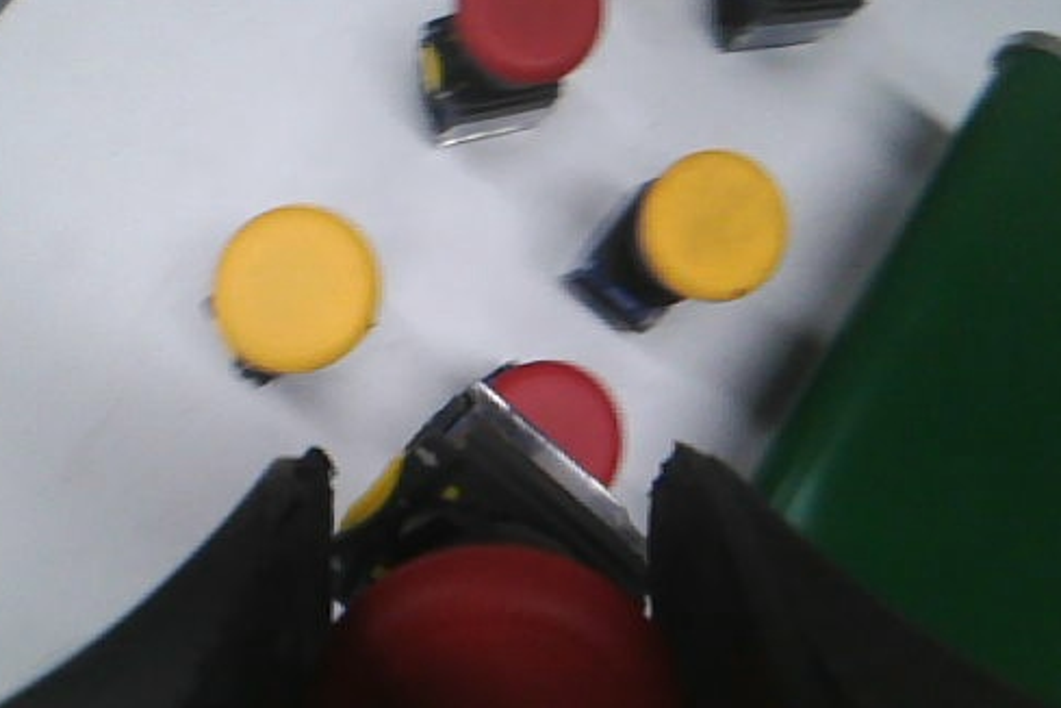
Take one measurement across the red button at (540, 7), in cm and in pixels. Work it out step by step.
Actual size: about 3.6 cm
Endpoints: (458, 7), (602, 7)
Size in the image = 602 - 458 = 144 px
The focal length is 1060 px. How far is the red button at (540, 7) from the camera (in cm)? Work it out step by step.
Distance from the camera = focal length * actual size / size in the image = 1060 * 3.6 / 144 = 26.5 cm
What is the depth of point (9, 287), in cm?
30.3
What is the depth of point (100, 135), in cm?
31.2
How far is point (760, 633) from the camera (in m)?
0.089
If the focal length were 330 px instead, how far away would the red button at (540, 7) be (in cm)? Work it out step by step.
Distance from the camera = focal length * actual size / size in the image = 330 * 3.6 / 144 = 8.2 cm
